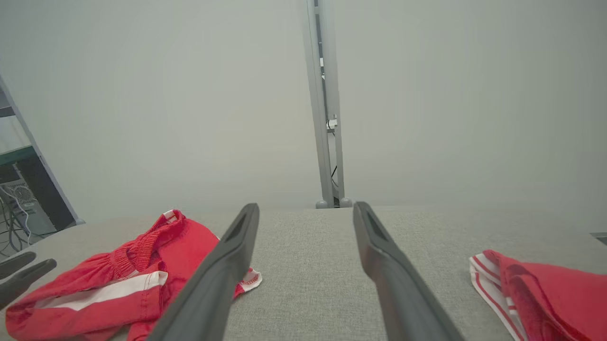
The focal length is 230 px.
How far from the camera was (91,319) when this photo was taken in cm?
22.5

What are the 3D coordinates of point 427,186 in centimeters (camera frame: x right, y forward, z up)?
(37.2, 69.1, -5.1)

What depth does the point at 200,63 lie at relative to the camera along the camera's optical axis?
25.56 inches

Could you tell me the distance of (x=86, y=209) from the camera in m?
0.897

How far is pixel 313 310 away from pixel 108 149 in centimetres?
89.3

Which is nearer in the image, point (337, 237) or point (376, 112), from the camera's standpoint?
point (337, 237)

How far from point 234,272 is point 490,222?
1.350 ft

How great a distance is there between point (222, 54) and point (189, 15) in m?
0.124

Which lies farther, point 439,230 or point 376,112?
point 376,112

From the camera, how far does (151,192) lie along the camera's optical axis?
2.709 ft

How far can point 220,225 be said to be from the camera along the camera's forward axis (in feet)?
1.448

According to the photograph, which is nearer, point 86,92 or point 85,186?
point 86,92

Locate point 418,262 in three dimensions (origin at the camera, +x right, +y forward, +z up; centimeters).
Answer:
(14.0, 27.9, -11.2)

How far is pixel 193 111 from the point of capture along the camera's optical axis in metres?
0.701

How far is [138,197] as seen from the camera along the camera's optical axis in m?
0.840

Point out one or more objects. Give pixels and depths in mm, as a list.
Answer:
- red garment (546,289): 177 mm

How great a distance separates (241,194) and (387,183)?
1.531 ft

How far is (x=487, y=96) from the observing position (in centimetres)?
58.0
